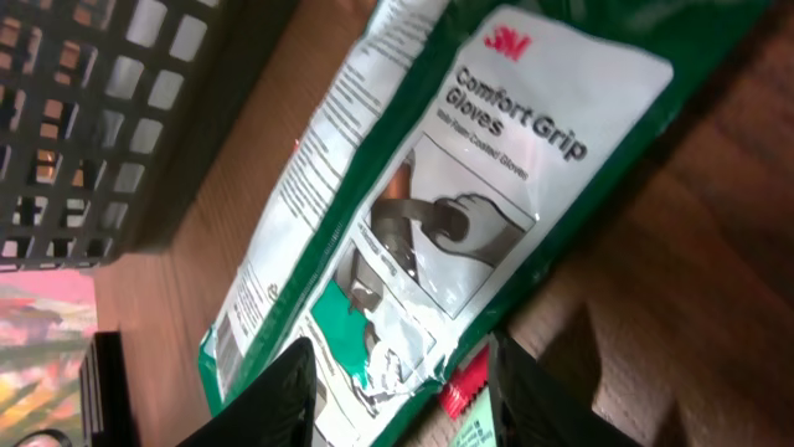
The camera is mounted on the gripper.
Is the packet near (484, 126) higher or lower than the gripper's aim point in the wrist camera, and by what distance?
Up: 0.047 m.
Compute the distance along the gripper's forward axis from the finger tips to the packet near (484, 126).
Approximately 0.050 m.
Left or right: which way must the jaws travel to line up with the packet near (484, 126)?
Right.
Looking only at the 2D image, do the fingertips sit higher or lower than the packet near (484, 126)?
Lower.
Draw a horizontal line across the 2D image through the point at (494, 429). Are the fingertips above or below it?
Above.
